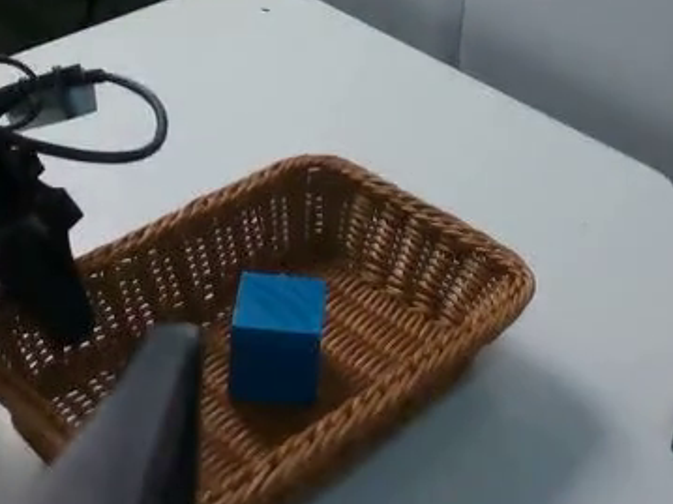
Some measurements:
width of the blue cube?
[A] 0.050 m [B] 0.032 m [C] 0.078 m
A
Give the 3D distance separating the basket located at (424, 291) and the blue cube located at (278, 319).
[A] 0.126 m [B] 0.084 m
A
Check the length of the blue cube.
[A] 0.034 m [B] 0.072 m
B
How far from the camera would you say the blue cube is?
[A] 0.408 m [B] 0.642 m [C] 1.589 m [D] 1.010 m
B
